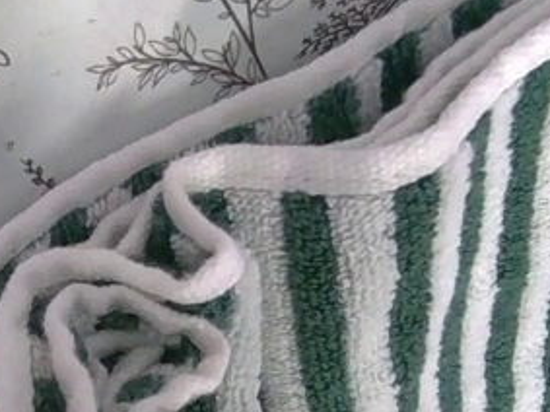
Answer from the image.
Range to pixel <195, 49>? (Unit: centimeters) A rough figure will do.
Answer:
13
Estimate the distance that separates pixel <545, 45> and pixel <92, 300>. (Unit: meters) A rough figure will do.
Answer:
0.08
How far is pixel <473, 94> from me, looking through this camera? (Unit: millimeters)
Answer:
143
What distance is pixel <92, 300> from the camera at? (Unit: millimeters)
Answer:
126
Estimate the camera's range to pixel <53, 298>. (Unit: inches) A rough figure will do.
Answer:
5
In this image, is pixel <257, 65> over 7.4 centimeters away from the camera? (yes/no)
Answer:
Yes
